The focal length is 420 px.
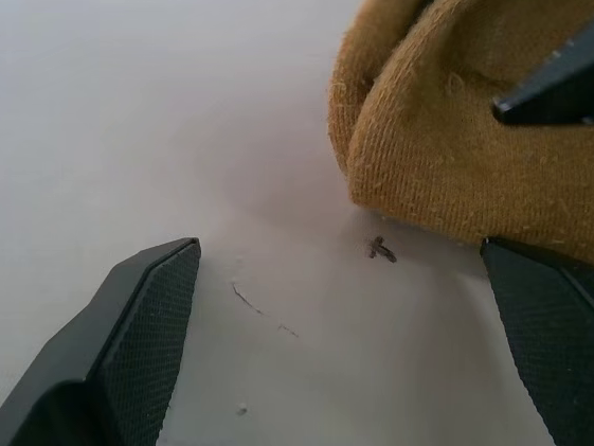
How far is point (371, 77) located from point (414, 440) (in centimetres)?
7.6

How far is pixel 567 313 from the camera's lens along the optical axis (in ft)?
0.224

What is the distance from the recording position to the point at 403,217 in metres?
0.102

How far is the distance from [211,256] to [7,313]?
4.5cm

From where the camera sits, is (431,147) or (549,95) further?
(431,147)

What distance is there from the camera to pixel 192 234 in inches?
4.23

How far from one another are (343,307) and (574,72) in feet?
0.213

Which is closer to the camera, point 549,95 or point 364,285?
point 549,95

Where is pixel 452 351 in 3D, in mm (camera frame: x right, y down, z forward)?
(35, 29, 93)

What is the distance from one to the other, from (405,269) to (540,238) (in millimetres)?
32

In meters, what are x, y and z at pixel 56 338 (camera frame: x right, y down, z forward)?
(-0.036, 0.017, 0.063)

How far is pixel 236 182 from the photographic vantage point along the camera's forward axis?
0.119 m

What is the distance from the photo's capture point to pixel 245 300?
3.86 inches

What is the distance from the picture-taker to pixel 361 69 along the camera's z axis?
0.092 meters

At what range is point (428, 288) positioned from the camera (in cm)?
10.3

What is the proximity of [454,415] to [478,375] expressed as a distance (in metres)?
0.011

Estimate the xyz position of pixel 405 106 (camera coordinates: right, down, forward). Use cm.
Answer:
(2.3, -2.5, 8.9)

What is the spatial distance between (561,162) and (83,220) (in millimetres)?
118

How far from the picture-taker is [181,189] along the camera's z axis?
116 millimetres

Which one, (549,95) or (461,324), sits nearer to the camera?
(549,95)

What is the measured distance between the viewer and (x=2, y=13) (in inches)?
6.53
